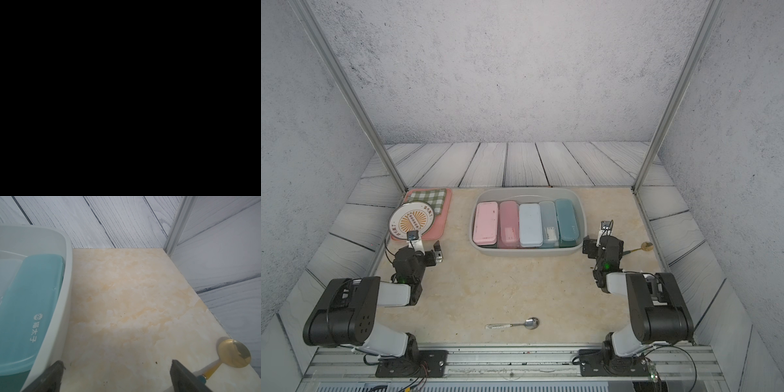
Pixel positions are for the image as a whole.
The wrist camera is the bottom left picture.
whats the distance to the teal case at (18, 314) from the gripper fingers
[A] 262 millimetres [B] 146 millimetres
[B]
